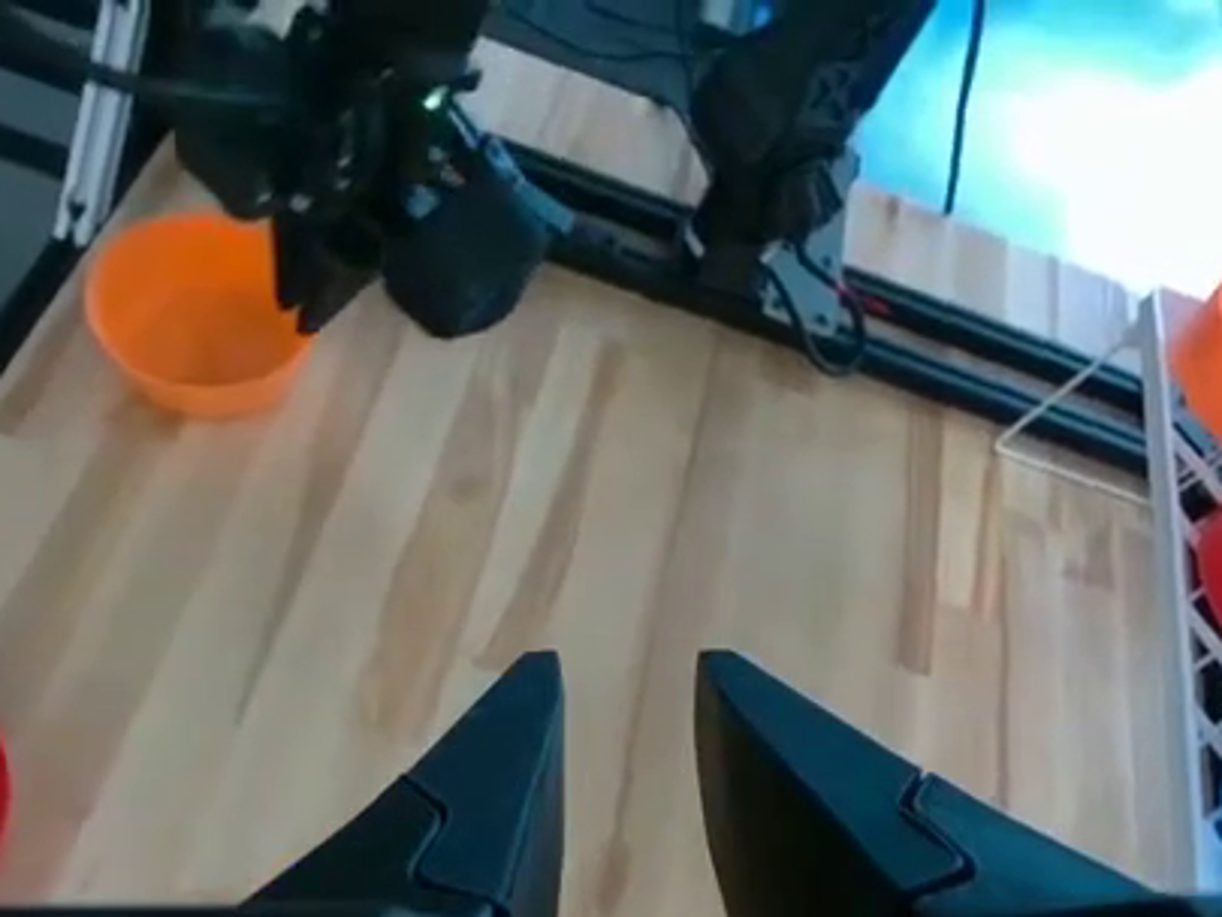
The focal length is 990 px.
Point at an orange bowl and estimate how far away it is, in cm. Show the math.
Location: (194, 330)
Edges: (157, 217), (226, 413)
Size in the image = sqrt((226 - 157)^2 + (413 - 217)^2) = 208 px
Real size ≈ 11.6 cm
Depth = focal length * real size / size in the image = 990 * 11.6 / 208 = 55.2 cm
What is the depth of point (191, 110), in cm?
34.4
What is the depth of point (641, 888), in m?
0.474
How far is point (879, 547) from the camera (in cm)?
60.1
